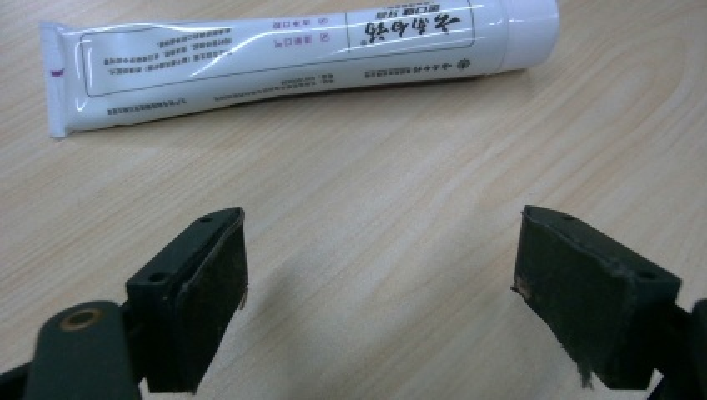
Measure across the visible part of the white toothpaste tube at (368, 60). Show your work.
Actual size: about 19.9 cm
Edges: (47, 80), (550, 50)
Apparent size = sqrt((550 - 47)^2 + (80 - 50)^2) = 504 px
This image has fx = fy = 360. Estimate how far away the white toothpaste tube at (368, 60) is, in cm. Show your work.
Depth = focal length * actual size / apparent size = 360 * 19.9 / 504 = 14.2 cm
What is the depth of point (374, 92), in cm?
15.1
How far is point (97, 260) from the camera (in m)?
0.120
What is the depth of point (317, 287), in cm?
11.4
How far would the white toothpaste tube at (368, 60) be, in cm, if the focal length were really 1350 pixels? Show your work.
Depth = focal length * actual size / apparent size = 1350 * 19.9 / 504 = 53.3 cm
